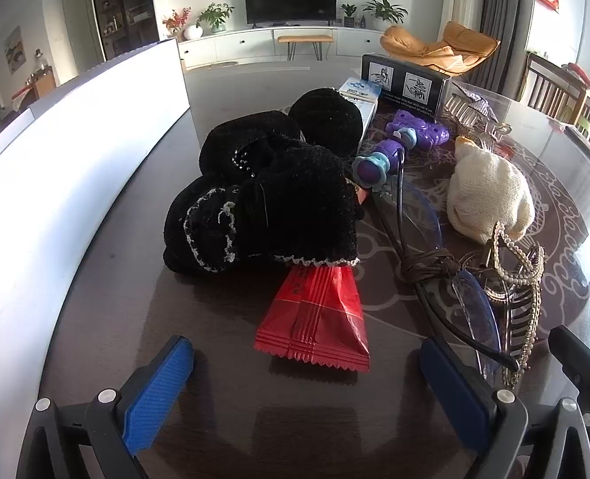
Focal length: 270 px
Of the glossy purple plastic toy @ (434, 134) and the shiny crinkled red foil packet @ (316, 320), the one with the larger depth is the glossy purple plastic toy.
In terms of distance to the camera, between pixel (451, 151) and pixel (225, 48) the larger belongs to pixel (225, 48).
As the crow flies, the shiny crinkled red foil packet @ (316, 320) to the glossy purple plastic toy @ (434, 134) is 192 millimeters.
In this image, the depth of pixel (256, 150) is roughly 133 millimeters.
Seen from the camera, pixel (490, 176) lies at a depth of 120 millimeters.
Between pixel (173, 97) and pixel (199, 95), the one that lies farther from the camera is pixel (199, 95).
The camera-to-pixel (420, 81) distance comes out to 223 millimeters.
